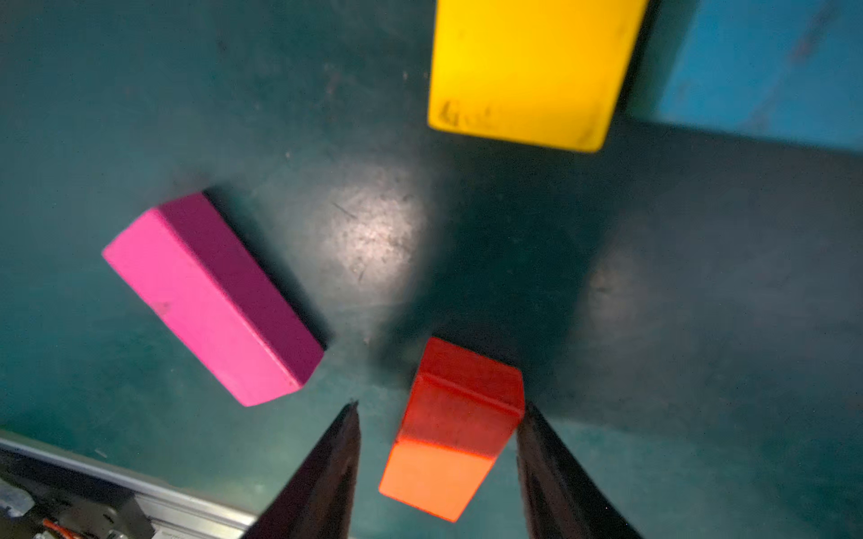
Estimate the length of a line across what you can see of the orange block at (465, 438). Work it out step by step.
Physical size ≈ 3.0 cm
Edge pixels: (404, 414), (501, 452)
Size in pixels = √((501 - 404)² + (452 - 414)²) = 104 px
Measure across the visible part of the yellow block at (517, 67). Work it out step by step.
Physical size ≈ 3.1 cm
Edge pixels: (433, 60), (624, 76)
Size in pixels = √((624 - 433)² + (76 - 60)²) = 192 px
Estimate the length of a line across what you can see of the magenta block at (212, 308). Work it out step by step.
Physical size ≈ 3.2 cm
Edge pixels: (179, 338), (259, 268)
Size in pixels = √((259 - 179)² + (338 - 268)²) = 106 px
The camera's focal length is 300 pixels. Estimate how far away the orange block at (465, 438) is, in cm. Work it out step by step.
Distance = focal length × physical size / size in pixels = 300 × 3.0 / 104 = 8.7 cm
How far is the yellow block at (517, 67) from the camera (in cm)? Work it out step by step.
Distance = focal length × physical size / size in pixels = 300 × 3.1 / 192 = 4.8 cm
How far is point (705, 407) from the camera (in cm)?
8.6
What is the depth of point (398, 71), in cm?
6.6
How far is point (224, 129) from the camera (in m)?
0.079
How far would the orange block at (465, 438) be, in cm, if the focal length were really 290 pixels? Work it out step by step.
Distance = focal length × physical size / size in pixels = 290 × 3.0 / 104 = 8.4 cm
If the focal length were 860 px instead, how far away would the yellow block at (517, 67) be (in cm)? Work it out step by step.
Distance = focal length × physical size / size in pixels = 860 × 3.1 / 192 = 13.9 cm
